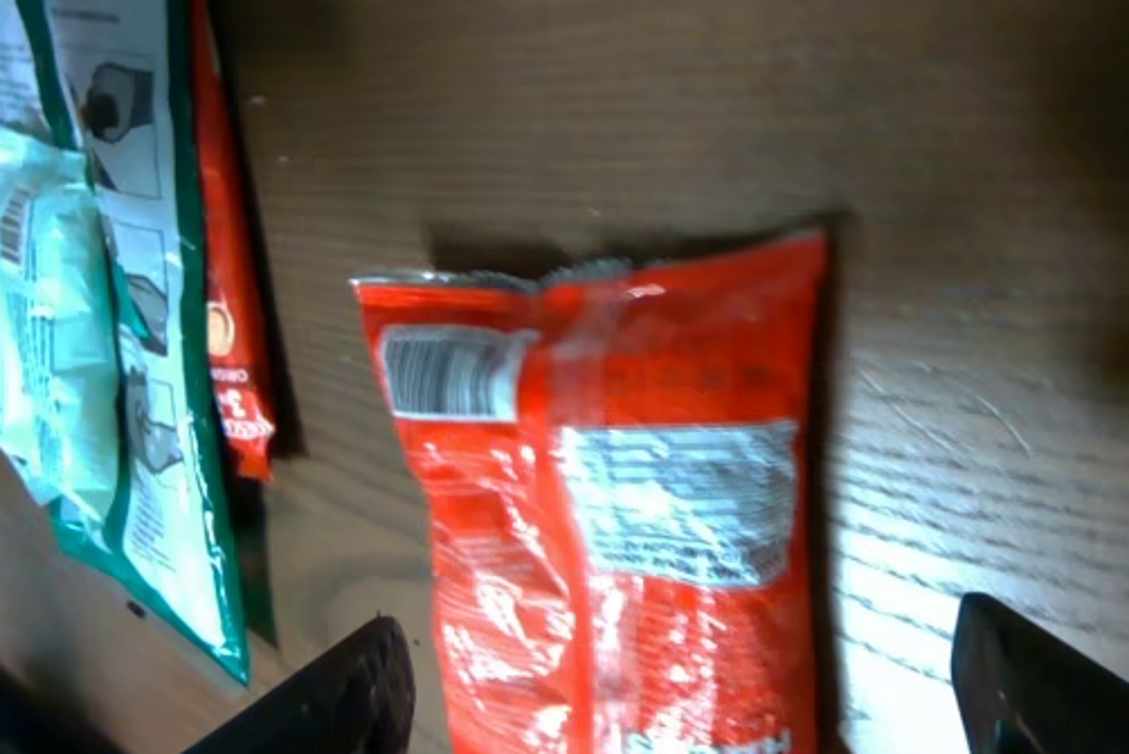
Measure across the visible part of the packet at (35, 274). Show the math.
Real size ~ 13.3 cm
Edges: (32, 139), (41, 504)
Apparent size = sqrt((41 - 32)**2 + (504 - 139)**2) = 365 px
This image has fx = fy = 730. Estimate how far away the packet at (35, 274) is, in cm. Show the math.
Distance = focal length * real size / apparent size = 730 * 13.3 / 365 = 26.6 cm
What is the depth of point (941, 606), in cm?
14.2
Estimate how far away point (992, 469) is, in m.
0.13
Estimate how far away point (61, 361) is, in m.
0.24
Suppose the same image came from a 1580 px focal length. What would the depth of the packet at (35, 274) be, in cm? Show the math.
Distance = focal length * real size / apparent size = 1580 * 13.3 / 365 = 57.6 cm
